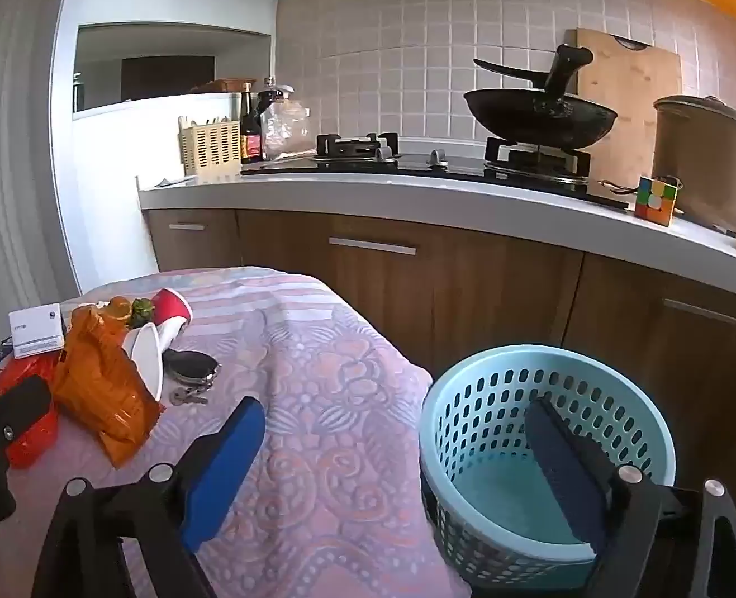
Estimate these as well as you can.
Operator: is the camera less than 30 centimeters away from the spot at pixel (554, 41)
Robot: No
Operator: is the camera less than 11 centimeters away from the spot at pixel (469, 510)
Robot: No
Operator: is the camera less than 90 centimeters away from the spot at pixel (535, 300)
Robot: Yes
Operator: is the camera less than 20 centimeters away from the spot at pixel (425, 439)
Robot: No
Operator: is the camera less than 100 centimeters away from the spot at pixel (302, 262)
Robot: Yes
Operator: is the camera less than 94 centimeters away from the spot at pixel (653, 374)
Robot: Yes
